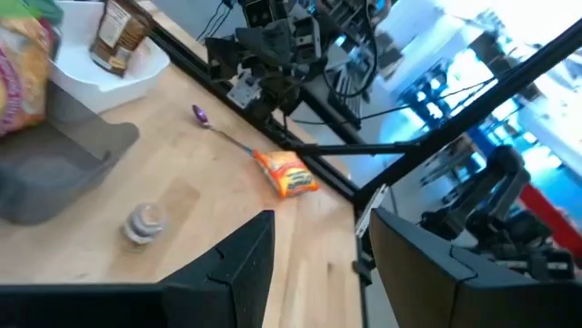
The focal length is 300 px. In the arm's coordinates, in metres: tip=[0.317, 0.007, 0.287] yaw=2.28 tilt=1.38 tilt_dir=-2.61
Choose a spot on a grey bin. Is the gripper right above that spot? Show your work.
Grey bin: at (59, 156)
Where the gripper would land: below the image
Offset right in the image ≈ -0.152 m
Offset up in the image ≈ 0.220 m
Image right, in the arm's axes = (cos(yaw), sin(yaw)) = (cos(2.28), sin(2.28)) = (-0.651, 0.759)
Image up, in the arm's axes = (-sin(yaw), cos(yaw)) = (-0.759, -0.651)
Move = offset right * image right + offset up * image up = -0.152 * (-0.651, 0.759) + 0.220 * (-0.759, -0.651) = (-0.068, -0.259) m
Target = tip + move = (0.317, 0.007) + (-0.068, -0.259) = (0.249, -0.252) m
Distance to move = sqrt((-0.068)^2 + (-0.259)^2) = 0.268 m
Lined up (within 0.02 m)? 0.268 >= 0.02, so no
